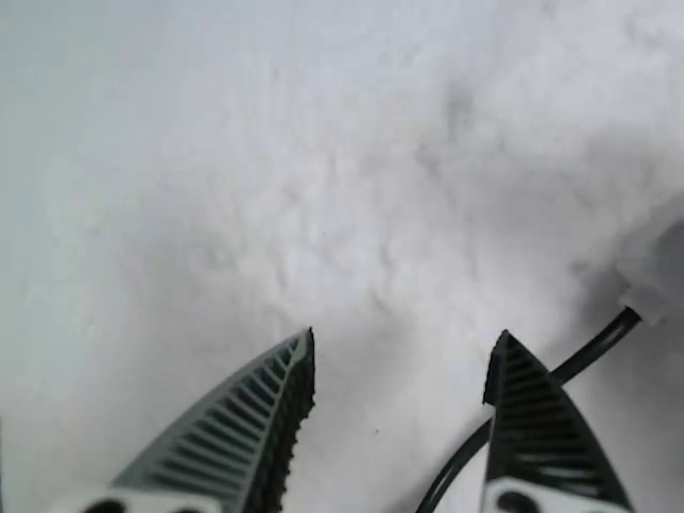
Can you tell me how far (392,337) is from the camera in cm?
17.4

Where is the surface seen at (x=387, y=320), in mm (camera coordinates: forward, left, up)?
(176, -16, -23)

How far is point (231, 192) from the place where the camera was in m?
0.21

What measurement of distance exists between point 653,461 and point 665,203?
0.263 ft

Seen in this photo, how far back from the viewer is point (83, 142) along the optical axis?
0.24 meters

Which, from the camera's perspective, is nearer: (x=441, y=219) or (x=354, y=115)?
(x=441, y=219)

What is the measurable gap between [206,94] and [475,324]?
161mm

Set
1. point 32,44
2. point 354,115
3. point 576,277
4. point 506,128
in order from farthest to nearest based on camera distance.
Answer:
point 32,44
point 354,115
point 506,128
point 576,277

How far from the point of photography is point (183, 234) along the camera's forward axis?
0.21m

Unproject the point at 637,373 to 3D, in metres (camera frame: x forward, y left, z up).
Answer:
(0.148, -0.090, -0.035)

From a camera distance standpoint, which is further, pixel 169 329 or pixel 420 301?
pixel 169 329

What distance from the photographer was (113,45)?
0.26 m

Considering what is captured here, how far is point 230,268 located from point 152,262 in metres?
0.04

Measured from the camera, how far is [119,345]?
0.21 metres

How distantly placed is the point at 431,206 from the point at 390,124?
0.04 m

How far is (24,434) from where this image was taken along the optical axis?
0.21 meters

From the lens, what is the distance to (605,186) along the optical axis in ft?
0.54
